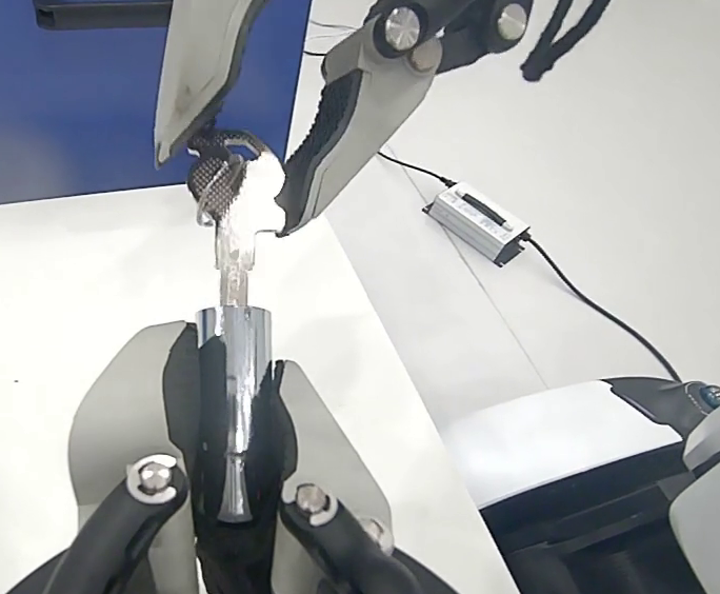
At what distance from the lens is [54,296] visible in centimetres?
42.9

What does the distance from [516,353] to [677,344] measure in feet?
1.66

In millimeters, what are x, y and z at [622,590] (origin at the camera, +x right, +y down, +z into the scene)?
(360, 397, 715)

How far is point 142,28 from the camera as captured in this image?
49.6 centimetres

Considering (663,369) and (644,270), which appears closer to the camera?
(663,369)

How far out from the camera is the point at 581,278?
1.65m

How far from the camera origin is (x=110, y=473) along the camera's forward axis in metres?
0.08

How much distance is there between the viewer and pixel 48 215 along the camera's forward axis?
493 millimetres

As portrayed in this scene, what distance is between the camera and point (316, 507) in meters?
0.08

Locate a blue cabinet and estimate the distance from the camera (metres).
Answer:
(65,18), 0.442 metres

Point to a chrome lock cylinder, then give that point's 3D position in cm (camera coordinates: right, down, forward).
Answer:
[238,407], at (-2.7, 2.4, 11.0)

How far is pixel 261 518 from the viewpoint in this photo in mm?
104

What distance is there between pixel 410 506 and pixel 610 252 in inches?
62.22

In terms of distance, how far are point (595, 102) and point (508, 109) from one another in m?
0.45

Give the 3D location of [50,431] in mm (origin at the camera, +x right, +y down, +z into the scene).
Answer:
(-240, 102, 345)

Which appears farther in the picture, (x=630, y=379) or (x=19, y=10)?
(x=630, y=379)

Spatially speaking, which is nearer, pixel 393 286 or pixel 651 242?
pixel 393 286

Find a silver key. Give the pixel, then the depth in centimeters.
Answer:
[234,255], 12.6 centimeters

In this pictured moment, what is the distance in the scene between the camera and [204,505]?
10.4 centimetres

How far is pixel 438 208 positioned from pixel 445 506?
1306 mm
